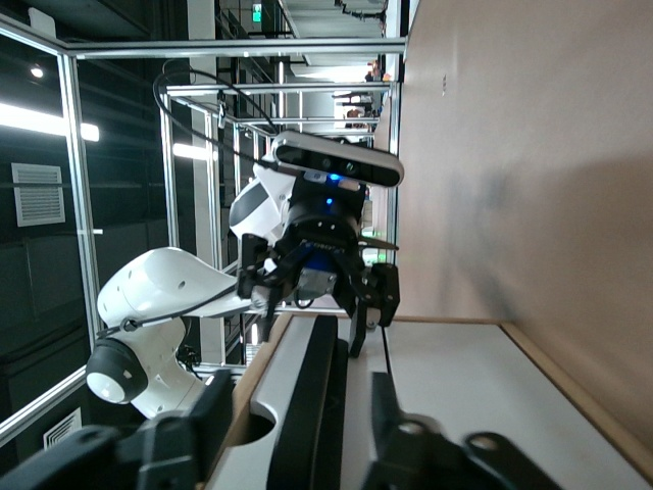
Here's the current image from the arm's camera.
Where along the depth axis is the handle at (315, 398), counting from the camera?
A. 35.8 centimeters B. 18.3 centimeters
B. 18.3 centimeters
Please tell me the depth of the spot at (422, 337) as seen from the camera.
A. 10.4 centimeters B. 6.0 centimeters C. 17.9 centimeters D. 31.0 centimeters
D. 31.0 centimeters
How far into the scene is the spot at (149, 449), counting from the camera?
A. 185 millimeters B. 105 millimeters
B. 105 millimeters
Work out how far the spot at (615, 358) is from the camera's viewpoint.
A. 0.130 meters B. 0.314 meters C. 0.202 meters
C. 0.202 meters
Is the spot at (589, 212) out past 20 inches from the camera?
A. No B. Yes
A. No
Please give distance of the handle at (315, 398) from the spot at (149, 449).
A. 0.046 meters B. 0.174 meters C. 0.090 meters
C. 0.090 meters
